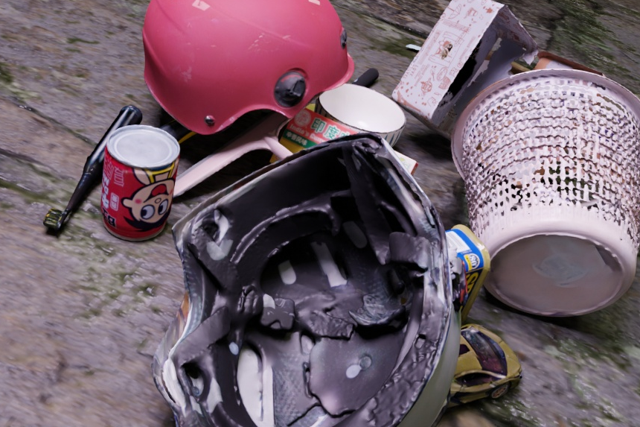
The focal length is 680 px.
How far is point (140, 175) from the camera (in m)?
0.615
